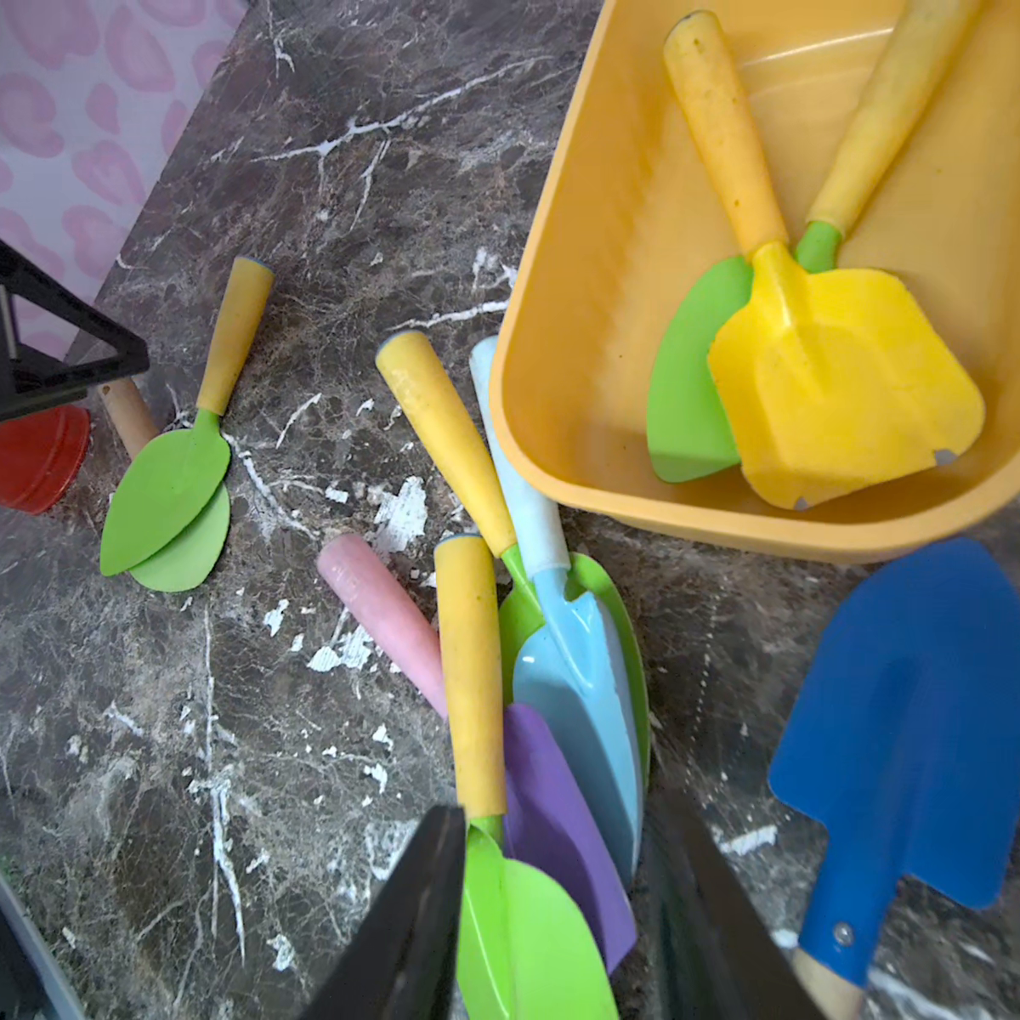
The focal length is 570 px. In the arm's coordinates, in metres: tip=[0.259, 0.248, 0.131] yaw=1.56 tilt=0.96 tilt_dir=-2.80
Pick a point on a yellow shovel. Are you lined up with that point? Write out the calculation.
Yellow shovel: at (849, 394)
Going straight down, the gripper lands at: (703, 809)
Error right in the image ~ 0.068 m
Error up in the image ~ 0.121 m
Image right, in the arm's axes = (cos(yaw), sin(yaw)) = (cos(1.56), sin(1.56)) = (0.011, 1.000)
Image up, in the arm's axes = (-sin(yaw), cos(yaw)) = (-1.000, 0.011)
Move = error right * image right + error up * image up = 0.068 * (0.011, 1.000) + 0.121 * (-1.000, 0.011) = (-0.120, 0.069) m
Goal = tip + move = (0.259, 0.248) + (-0.120, 0.069) = (0.139, 0.317) m
Distance to move = sqrt((-0.120)**2 + 0.069**2) = 0.138 m
Lined up (within 0.02 m)? 0.138 >= 0.02, so no
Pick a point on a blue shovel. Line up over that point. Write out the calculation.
Blue shovel: at (911, 734)
Going straight down, the gripper lands at: (703, 809)
Error right in the image ~ 0.066 m
Error up in the image ~ 0.021 m
Image right, in the arm's axes = (cos(yaw), sin(yaw)) = (cos(1.56), sin(1.56)) = (0.011, 1.000)
Image up, in the arm's axes = (-sin(yaw), cos(yaw)) = (-1.000, 0.011)
Move = error right * image right + error up * image up = 0.066 * (0.011, 1.000) + 0.021 * (-1.000, 0.011) = (-0.020, 0.066) m
Goal = tip + move = (0.259, 0.248) + (-0.020, 0.066) = (0.239, 0.314) m
Distance to move = sqrt((-0.020)**2 + 0.066**2) = 0.069 m
Lined up before moving (within 0.02 m)? 0.069 >= 0.02, so no
